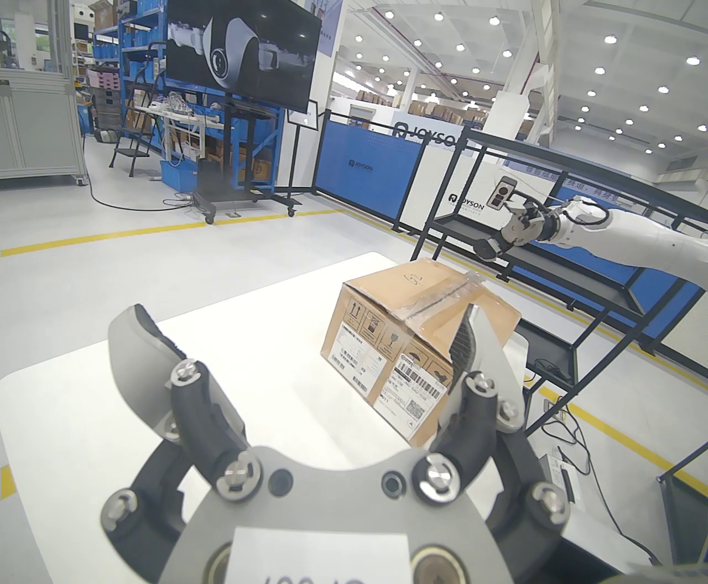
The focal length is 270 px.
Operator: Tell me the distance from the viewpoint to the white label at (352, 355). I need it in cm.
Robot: 45.1 centimetres
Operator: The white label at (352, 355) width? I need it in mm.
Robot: 98 millimetres
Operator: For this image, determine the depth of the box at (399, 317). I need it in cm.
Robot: 37.4 centimetres
